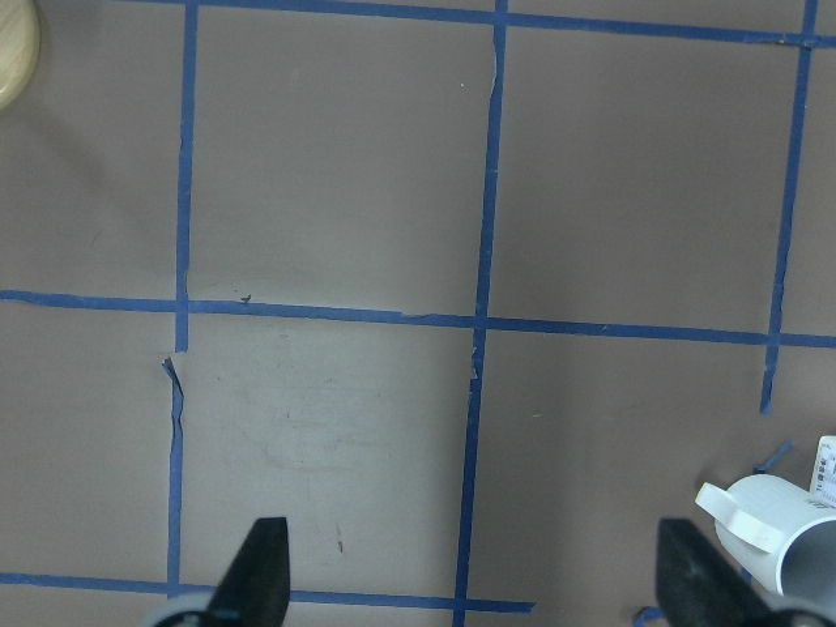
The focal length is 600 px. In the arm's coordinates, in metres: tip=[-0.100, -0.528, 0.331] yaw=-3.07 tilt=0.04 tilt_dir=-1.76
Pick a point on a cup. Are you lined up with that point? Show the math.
Cup: pixel (773, 528)
Spot straight below the gripper: (433, 357)
Gap right in the image ≈ 0.236 m
Gap up in the image ≈ -0.113 m
Image right, in the arm's axes = (cos(yaw), sin(yaw)) = (cos(-3.07), sin(-3.07)) = (-0.997, -0.072)
Image up, in the arm's axes = (-sin(yaw), cos(yaw)) = (0.072, -0.997)
Move = gap right × image right + gap up × image up = 0.236 × (-0.997, -0.072) + (-0.113) × (0.072, -0.997) = (-0.243, 0.096) m
Goal = tip + move = (-0.100, -0.528) + (-0.243, 0.096) = (-0.343, -0.432) m
Length of the move = √((-0.243)² + 0.096²) = 0.261 m
Lined up (within 0.02 m)? 0.261 ≥ 0.02, so no
